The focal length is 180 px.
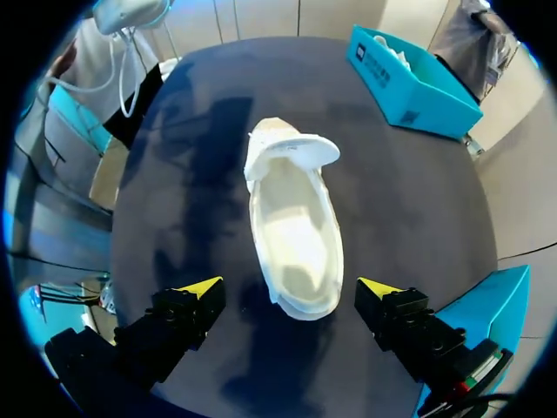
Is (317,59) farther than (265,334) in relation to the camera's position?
Yes

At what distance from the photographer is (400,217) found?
27.8 centimetres

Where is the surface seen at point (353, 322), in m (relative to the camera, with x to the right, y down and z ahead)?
(0.096, 0.164, 0.231)

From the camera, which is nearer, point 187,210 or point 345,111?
point 187,210

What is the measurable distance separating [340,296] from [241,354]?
0.589 ft

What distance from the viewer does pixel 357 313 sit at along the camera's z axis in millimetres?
235

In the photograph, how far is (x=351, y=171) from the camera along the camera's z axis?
0.30 metres

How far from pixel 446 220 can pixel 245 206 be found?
1.295ft

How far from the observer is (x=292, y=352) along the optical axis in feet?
0.71

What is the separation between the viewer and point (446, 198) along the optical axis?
292mm

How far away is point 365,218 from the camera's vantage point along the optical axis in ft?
0.91

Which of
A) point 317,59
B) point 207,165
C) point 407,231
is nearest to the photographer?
point 407,231

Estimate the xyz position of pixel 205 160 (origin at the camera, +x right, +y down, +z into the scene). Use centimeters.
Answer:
(-15.6, -9.9, 30.2)

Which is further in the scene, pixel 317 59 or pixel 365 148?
pixel 317 59

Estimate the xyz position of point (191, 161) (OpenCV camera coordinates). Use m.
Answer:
(-0.189, -0.100, 0.302)

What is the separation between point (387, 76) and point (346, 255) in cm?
39.9

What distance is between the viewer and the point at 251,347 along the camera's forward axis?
0.22 metres

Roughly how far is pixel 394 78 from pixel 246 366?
1.986 feet

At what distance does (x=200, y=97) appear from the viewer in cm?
35.9

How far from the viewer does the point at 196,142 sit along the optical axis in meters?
0.32

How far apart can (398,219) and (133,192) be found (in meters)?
0.52

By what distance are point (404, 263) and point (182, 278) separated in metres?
0.36

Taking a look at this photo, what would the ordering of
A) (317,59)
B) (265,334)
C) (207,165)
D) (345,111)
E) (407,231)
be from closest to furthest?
(265,334), (407,231), (207,165), (345,111), (317,59)
